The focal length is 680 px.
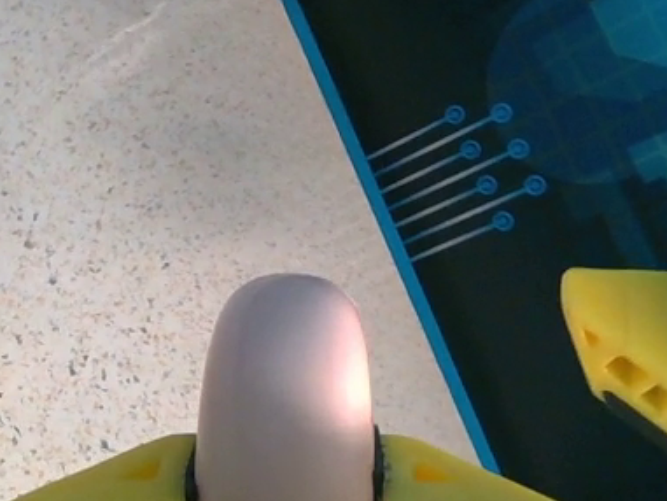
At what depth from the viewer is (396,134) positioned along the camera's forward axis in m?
0.68

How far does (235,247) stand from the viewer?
1.301 ft

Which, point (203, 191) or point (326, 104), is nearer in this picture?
point (203, 191)

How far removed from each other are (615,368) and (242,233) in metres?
0.25

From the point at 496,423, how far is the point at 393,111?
0.32 meters

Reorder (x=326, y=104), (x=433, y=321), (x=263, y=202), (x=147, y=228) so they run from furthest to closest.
(x=433, y=321) → (x=326, y=104) → (x=263, y=202) → (x=147, y=228)

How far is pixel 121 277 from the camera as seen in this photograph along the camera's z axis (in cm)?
30.3

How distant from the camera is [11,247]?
0.26m

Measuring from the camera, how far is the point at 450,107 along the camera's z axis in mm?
656

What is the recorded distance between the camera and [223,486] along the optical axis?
71mm

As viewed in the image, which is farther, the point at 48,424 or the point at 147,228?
the point at 147,228

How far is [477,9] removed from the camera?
639mm

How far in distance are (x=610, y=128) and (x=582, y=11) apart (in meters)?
0.10

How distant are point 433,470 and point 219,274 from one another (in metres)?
0.30

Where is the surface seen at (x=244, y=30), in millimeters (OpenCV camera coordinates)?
(-72, -176, 535)

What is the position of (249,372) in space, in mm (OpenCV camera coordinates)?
(-9, 13, 74)

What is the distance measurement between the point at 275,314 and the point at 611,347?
157mm

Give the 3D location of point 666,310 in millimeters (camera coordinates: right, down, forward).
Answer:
(101, 18, 217)

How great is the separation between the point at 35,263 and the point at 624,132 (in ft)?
1.67

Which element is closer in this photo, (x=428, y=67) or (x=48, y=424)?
(x=48, y=424)

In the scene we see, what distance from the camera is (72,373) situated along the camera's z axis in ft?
0.85

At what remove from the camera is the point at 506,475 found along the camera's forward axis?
659 millimetres

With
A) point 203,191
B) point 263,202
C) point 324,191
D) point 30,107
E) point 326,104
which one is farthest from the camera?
point 326,104
